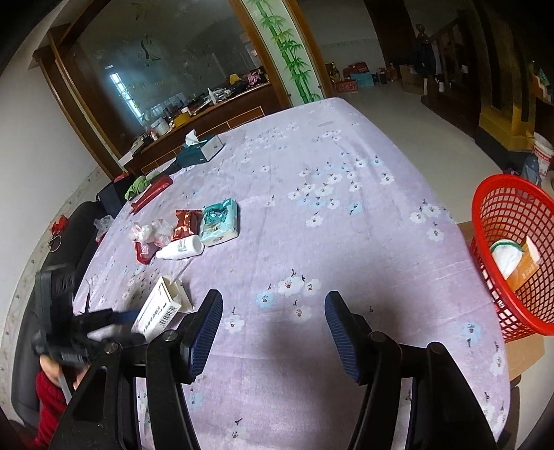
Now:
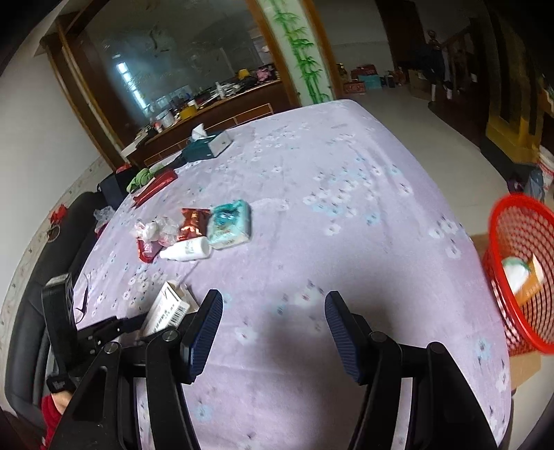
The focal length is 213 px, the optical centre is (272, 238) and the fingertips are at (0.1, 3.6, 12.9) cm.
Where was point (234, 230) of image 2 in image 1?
[223, 227]
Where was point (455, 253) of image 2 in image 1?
[438, 235]
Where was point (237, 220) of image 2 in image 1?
[225, 217]
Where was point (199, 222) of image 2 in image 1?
[191, 222]
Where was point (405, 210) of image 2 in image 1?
[387, 198]
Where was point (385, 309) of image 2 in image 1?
[368, 293]
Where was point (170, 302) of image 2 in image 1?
[163, 299]
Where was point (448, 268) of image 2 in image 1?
[431, 250]
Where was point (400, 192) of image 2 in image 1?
[382, 182]
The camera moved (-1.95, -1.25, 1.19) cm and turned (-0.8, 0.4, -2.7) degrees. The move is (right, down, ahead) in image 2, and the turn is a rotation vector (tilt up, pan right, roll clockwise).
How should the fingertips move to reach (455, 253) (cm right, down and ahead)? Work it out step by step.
Match in image 1: (438, 235)
Lens distortion: too large to triangulate
Estimated depth ≈ 15.9 cm
Right of the camera ≈ 18.9 cm
Down from the camera ≈ 1.5 cm
Offset = (right, down, depth) - fingertips = (18.9, 1.5, 15.9) - (0.1, 3.6, 12.9) = (18.8, -2.1, 3.0) cm
If I closed now, would that point be between the fingertips? no
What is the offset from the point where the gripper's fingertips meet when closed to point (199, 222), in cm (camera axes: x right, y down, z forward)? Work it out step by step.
Match in image 1: (191, 222)
Lens distortion: small
With the camera's turn undone = (191, 222) rotated by (0.8, -0.4, 2.7) degrees = (190, 215)
Disparity in x = 190 - 199 = -9 px, too small to triangulate
Estimated depth ≈ 33.4 cm
Right of the camera ≈ -12.0 cm
Down from the camera ≈ -2.6 cm
Offset = (right, down, depth) - fingertips = (-12.0, -2.6, 33.4) - (0.1, 3.6, 12.9) = (-12.1, -6.2, 20.5) cm
If I closed now, would that point be between the fingertips? no
